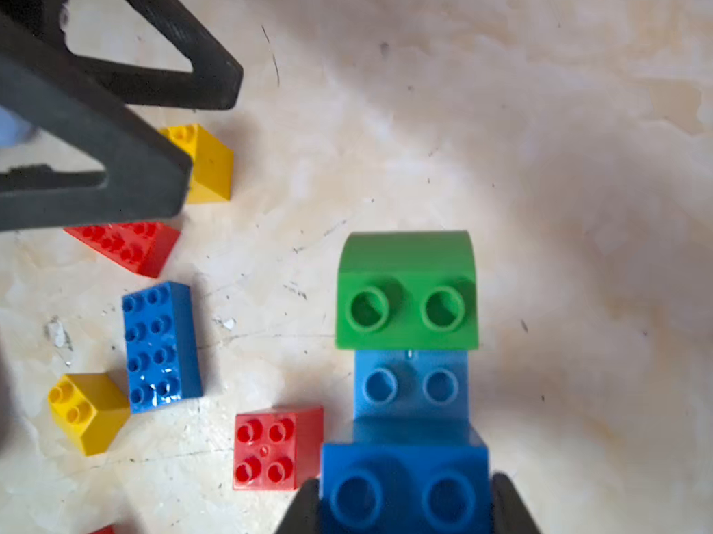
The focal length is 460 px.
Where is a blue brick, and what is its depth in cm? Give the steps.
Location: (155, 310)
Endpoints: (153, 287), (167, 404)
Size in pixels = √((167 - 153)² + (404 - 287)²) = 118 px
Real size ≈ 6.3 cm
Depth = focal length × real size / size in pixels = 460 × 6.3 / 118 = 24.6 cm
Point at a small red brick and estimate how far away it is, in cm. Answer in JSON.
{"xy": [278, 435], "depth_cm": 21.6}
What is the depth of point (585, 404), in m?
0.228
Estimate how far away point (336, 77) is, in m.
0.297
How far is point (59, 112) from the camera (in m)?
0.086
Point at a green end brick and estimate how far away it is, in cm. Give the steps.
Location: (406, 281)
Endpoints: (337, 290), (475, 290)
Size in pixels = 475 - 337 = 138 px
Real size ≈ 3.1 cm
Depth = focal length × real size / size in pixels = 460 × 3.1 / 138 = 10.3 cm
